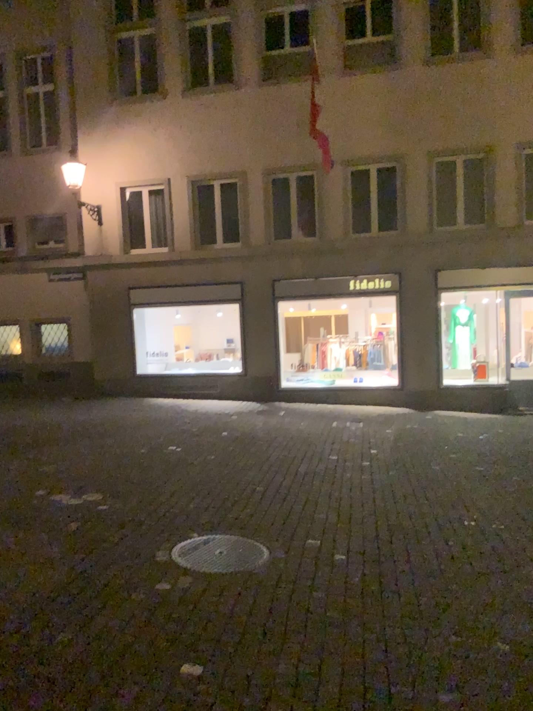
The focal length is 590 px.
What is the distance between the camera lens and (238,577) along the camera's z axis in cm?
406

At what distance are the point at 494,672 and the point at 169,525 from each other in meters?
2.65

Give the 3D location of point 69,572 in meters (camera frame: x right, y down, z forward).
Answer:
(-1.30, 1.49, 3.93)

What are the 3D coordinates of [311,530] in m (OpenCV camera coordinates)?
(0.38, 1.51, 4.89)

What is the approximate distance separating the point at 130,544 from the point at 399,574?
197cm

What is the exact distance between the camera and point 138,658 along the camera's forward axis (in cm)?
306

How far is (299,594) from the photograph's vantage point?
3.84m

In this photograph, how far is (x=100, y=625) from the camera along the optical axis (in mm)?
3352

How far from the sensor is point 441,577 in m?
4.16

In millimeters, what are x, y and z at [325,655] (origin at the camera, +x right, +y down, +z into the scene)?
(315, 1628, 3145)

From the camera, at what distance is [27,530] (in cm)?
448

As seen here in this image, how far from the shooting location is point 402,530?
499 centimetres

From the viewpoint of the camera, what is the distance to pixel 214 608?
11.9 feet

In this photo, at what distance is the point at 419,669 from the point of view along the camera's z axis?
119 inches
